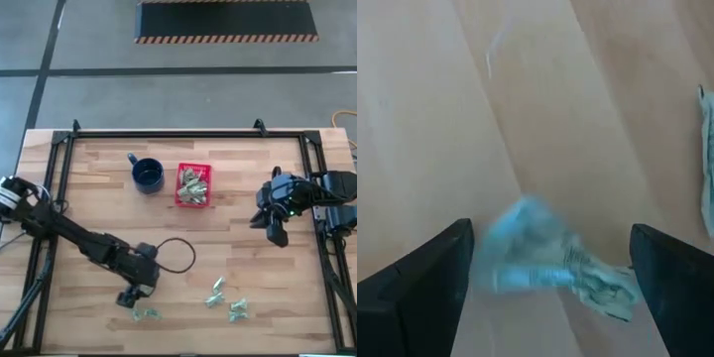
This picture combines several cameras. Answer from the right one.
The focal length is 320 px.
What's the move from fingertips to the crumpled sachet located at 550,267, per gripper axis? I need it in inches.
left 0.1, then down 0.2, then back 0.4
